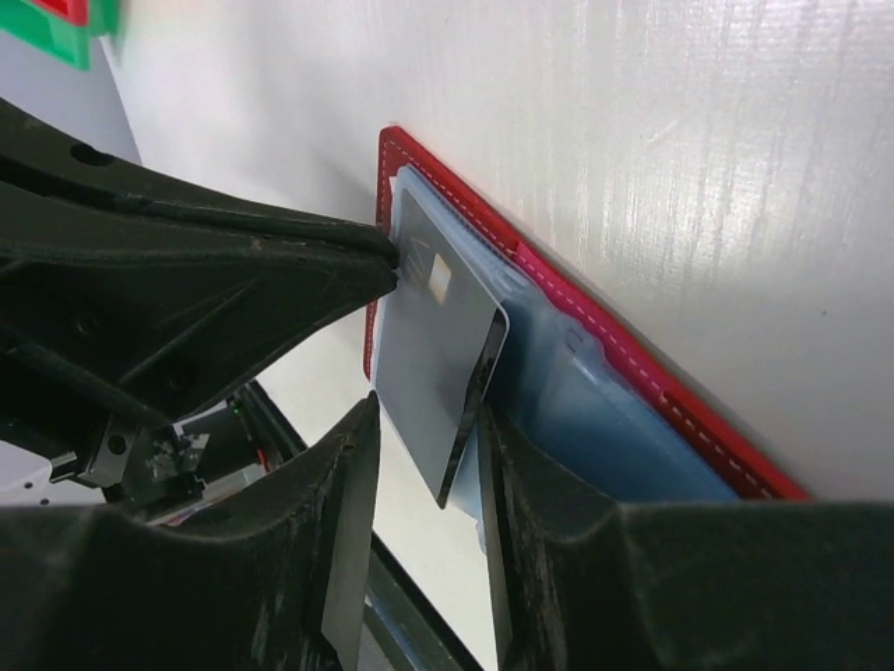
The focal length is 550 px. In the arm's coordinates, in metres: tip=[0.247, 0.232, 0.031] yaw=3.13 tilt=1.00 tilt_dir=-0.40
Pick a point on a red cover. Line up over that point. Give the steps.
Red cover: at (731, 455)
Where the gripper would land: (446, 403)
Gap right in the picture ≈ 0.072 m
Gap up in the picture ≈ 0.032 m (as if seen from straight overhead; perspective puts the point's pixel below the landing spot)
Picture right, in the arm's axes = (cos(yaw), sin(yaw)) = (cos(3.13), sin(3.13)) = (-1.000, 0.012)
Picture up, in the arm's axes = (-sin(yaw), cos(yaw)) = (-0.012, -1.000)
Move = gap right · picture right + gap up · picture up = 0.072 · (-1.000, 0.012) + 0.032 · (-0.012, -1.000) = (-0.072, -0.031) m
Goal = tip + move = (0.247, 0.232) + (-0.072, -0.031) = (0.175, 0.201) m
Length of the move = √((-0.072)² + (-0.031)²) = 0.078 m
Already lined up (within 0.02 m)? 0.078 ≥ 0.02, so no
